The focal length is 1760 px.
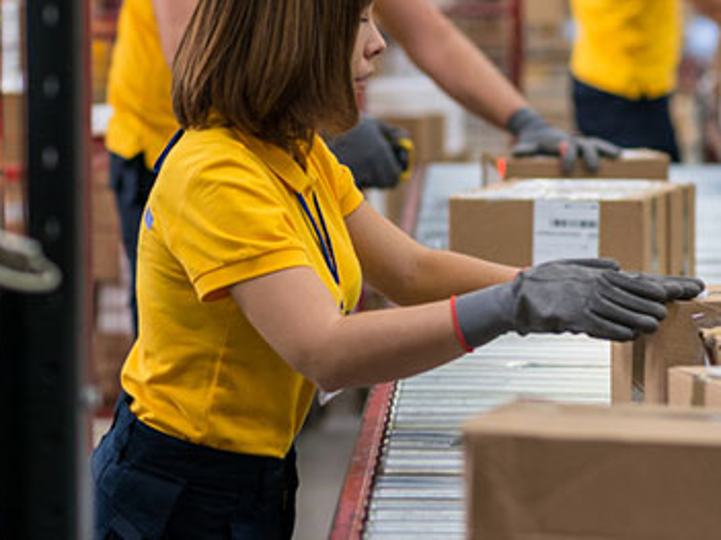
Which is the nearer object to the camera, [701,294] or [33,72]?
[33,72]

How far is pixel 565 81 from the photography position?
35.2ft

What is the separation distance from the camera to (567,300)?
7.45ft

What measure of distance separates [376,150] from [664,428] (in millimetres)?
2231

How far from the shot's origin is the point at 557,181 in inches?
137

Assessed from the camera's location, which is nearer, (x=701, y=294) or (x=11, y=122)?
(x=701, y=294)

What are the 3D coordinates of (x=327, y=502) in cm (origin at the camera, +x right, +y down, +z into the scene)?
(-10, 72, 552)

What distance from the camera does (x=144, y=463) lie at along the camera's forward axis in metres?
2.49

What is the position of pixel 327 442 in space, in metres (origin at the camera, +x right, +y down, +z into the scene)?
(-0.12, 0.61, 6.31)

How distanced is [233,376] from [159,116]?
5.23 feet

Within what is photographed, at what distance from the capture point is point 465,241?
3.26m

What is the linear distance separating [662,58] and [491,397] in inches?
131

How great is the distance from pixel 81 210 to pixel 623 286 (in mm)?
920

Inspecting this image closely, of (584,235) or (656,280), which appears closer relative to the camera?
(656,280)

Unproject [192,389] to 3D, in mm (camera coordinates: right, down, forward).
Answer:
(-234, 165, 2459)

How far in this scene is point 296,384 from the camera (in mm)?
2509

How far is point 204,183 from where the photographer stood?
229cm

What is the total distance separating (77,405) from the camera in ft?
5.36

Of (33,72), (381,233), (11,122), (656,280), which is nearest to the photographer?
(33,72)

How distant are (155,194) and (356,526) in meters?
0.53

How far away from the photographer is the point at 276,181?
242 centimetres

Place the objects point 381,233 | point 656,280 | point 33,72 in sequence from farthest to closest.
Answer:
point 381,233 > point 656,280 > point 33,72

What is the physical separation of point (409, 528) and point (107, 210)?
395cm
